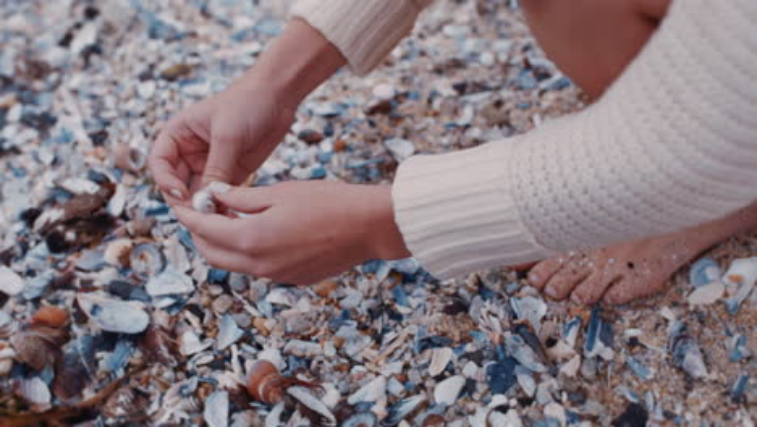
### Measure longest side of the spiral shell near (270, 382).
About 1.9 inches, I think.

### Whats the length of the white seashell near (114, 314)
around 2.1 inches

### Ignore everything else; how wide is the spiral shell near (270, 382)?
My estimate is 1.0 inches.

### Please tell me the depth of the spiral shell near (270, 382) as seen from the camera.
About 29.8 inches from the camera.

